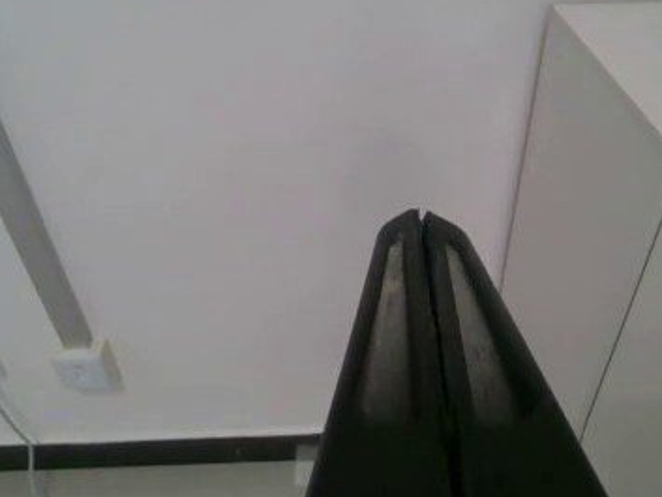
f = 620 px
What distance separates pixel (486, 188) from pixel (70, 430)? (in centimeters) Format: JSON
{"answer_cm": 77.3}

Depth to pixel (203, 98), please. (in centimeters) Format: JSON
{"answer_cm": 64.7}

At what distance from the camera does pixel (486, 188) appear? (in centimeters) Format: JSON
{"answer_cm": 71.4}

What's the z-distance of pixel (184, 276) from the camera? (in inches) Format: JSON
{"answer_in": 31.7}

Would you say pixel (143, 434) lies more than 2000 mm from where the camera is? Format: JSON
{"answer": false}

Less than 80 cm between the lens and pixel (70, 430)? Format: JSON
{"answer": false}

